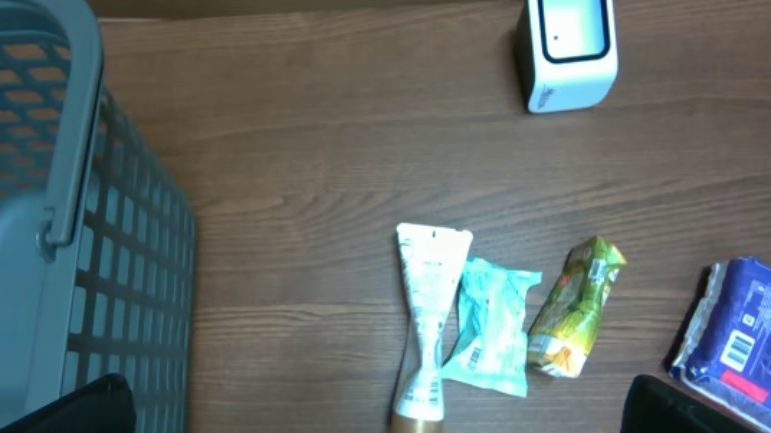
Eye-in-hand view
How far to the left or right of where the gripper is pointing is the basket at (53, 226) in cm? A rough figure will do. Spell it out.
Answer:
Fifteen centimetres to the left.
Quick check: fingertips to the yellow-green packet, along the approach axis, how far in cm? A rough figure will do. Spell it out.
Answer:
Twenty-seven centimetres.
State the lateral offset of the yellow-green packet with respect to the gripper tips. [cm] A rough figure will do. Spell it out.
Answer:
Eighteen centimetres to the right.
